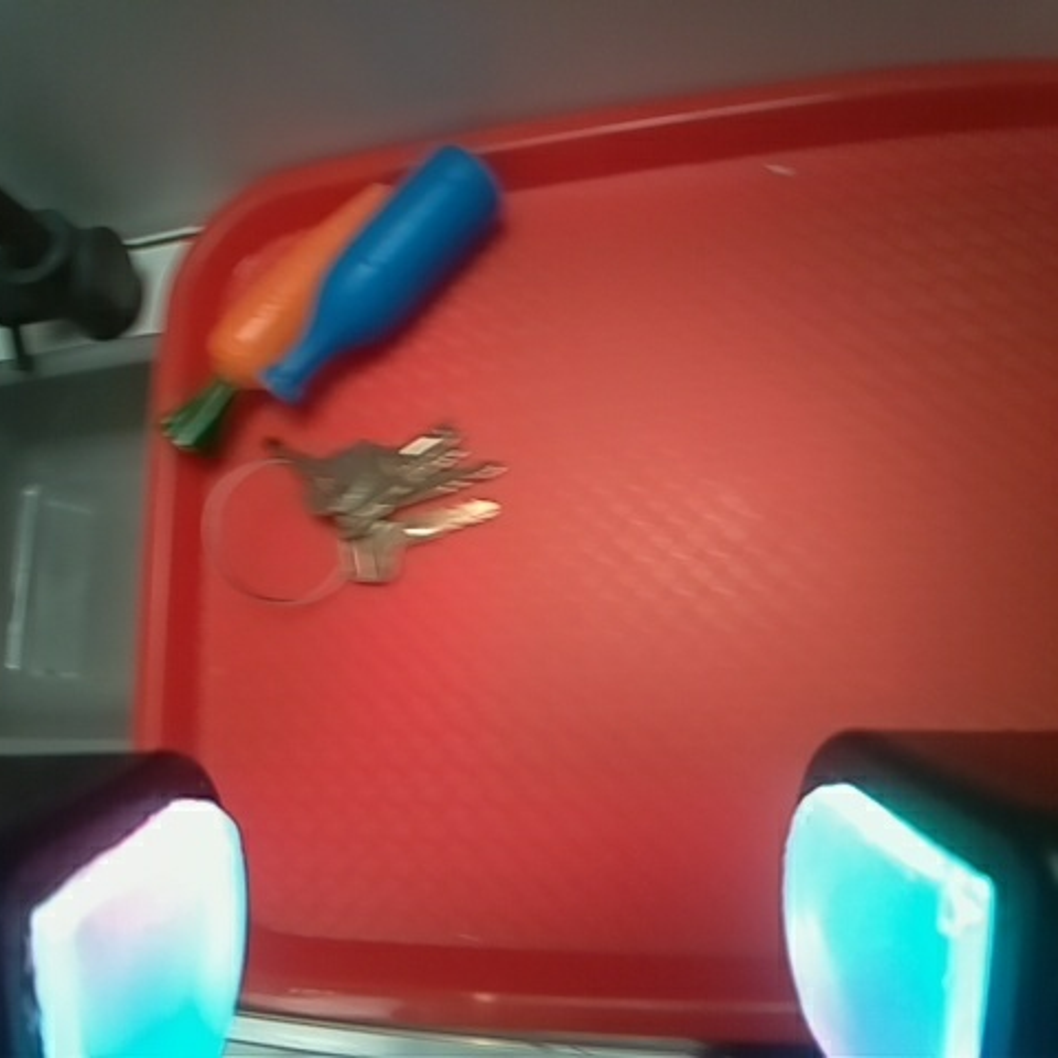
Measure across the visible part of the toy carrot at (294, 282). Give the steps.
True size: about 12.6 cm
Endpoints: (172, 440), (370, 186)
Size in pixels = sqrt((370 - 172)^2 + (440 - 186)^2) = 322 px
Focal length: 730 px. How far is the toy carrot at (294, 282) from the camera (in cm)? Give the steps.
Distance from the camera = focal length * true size / size in pixels = 730 * 12.6 / 322 = 28.6 cm
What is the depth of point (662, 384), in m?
0.253
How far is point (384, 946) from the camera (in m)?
0.234
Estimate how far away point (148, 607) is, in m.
0.266
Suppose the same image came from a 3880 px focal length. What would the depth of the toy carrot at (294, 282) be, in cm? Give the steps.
Distance from the camera = focal length * true size / size in pixels = 3880 * 12.6 / 322 = 151.8 cm
